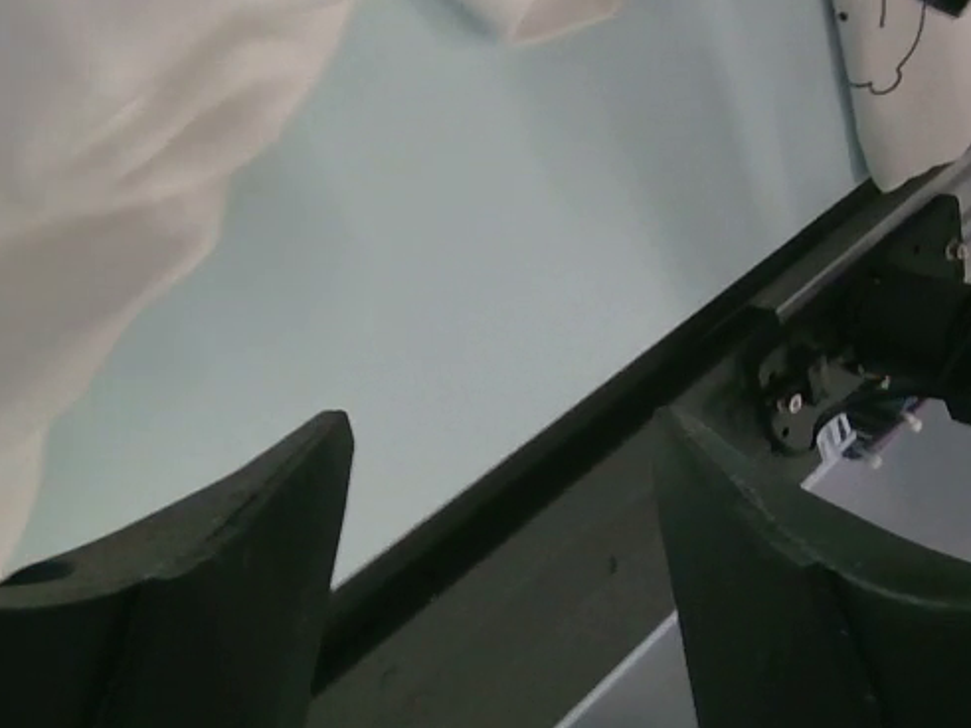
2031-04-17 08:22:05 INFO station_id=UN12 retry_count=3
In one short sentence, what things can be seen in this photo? A pale wrinkled cloth, a light blue surface with a dark edge, two dark gripper jaws, a white item with black line markings, and some black hardware with screws and wires.
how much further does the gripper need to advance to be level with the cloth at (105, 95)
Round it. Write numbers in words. Twelve centimetres
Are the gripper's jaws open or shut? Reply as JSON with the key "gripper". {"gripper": "open"}
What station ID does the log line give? UN12
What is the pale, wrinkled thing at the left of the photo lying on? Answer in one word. Table
